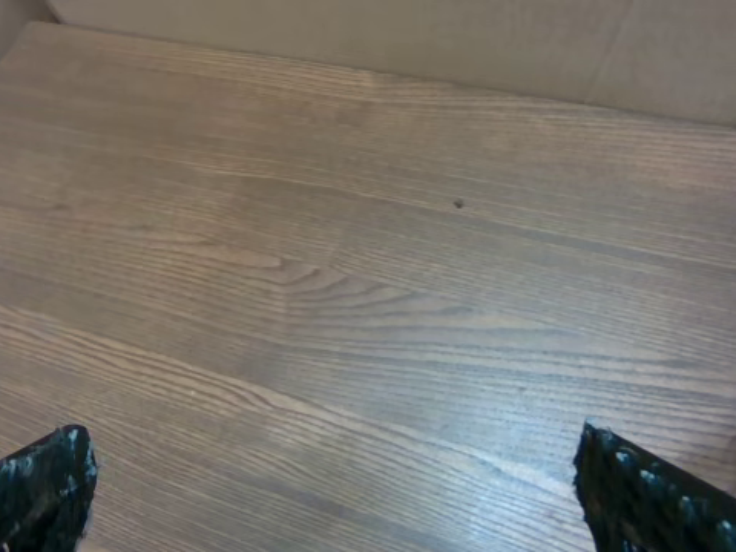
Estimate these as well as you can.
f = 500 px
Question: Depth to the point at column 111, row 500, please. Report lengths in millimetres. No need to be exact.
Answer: 404 mm

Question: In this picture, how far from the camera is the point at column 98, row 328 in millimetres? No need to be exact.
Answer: 467 mm

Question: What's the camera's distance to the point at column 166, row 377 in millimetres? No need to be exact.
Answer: 444 mm

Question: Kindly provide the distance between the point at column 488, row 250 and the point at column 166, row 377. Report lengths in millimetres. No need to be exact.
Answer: 321 mm

